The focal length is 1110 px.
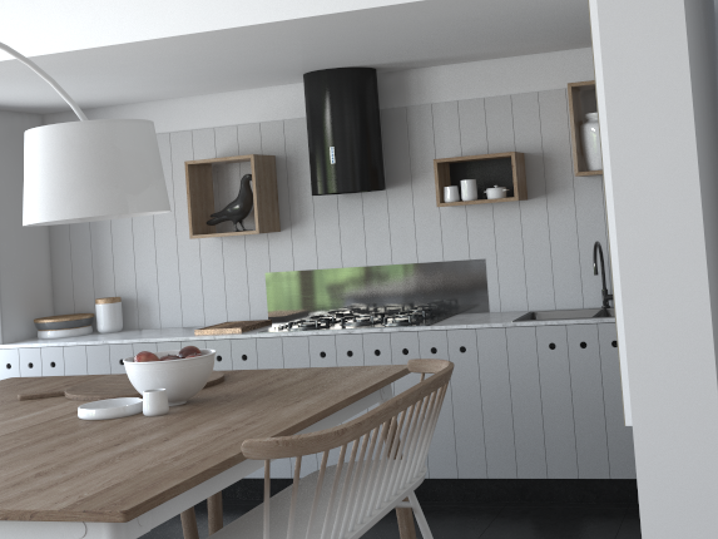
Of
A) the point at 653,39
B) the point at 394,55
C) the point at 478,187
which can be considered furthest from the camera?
the point at 478,187

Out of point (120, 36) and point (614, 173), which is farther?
point (120, 36)

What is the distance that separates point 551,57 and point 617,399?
188cm

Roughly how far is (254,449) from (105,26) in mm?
2580

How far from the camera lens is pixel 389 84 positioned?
6.28 meters

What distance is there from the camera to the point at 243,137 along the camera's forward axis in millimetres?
6612

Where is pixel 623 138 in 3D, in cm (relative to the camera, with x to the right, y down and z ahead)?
(55, -27, 227)

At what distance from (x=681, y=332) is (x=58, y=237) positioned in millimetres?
5502

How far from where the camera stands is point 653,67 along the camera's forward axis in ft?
7.34

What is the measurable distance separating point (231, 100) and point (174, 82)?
0.65m

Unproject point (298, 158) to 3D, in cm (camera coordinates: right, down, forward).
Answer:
(-35, -65, 650)

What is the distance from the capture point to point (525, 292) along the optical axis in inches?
240

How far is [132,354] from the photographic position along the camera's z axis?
631cm

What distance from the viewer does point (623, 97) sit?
89.1 inches

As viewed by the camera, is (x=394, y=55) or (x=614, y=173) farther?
(x=394, y=55)

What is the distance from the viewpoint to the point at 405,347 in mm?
5747

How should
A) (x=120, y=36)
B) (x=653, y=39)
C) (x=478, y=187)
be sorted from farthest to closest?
(x=478, y=187) > (x=120, y=36) > (x=653, y=39)

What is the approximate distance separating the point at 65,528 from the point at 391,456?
1100mm

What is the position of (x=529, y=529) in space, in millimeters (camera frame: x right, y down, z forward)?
(779, 1173, 5130)

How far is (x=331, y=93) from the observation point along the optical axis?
5.95 m

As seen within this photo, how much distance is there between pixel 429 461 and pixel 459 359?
1.82ft

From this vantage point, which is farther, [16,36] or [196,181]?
[196,181]

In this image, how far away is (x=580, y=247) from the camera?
5.96 m
